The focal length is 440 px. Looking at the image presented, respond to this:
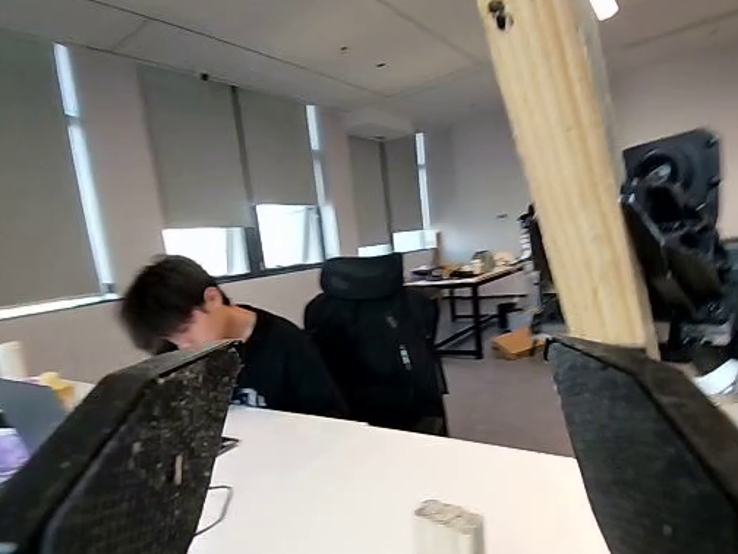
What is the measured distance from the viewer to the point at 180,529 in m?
0.068

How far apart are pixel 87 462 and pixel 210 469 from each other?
3.1 centimetres

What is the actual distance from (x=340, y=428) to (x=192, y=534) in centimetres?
84.9

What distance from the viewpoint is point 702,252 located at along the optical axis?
0.160m

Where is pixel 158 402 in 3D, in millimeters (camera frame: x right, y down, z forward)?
(-32, 19, 67)

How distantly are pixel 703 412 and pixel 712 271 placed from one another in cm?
12.5

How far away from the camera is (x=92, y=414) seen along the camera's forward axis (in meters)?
0.062

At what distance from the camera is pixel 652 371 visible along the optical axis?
0.068m

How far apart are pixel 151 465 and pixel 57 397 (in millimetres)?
782

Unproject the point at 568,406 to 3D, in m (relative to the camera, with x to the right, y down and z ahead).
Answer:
(0.040, 0.026, 0.085)

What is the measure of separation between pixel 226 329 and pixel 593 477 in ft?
3.252

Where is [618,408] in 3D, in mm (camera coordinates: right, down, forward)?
(40, 21, 68)

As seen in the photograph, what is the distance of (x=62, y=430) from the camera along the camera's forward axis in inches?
2.36

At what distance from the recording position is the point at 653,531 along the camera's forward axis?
0.058 m

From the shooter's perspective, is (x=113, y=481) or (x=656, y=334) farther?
(x=656, y=334)

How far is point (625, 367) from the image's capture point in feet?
0.228

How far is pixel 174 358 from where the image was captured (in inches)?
3.13

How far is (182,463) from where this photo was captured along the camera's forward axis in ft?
0.232

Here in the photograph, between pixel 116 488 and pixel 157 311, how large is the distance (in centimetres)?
97.3
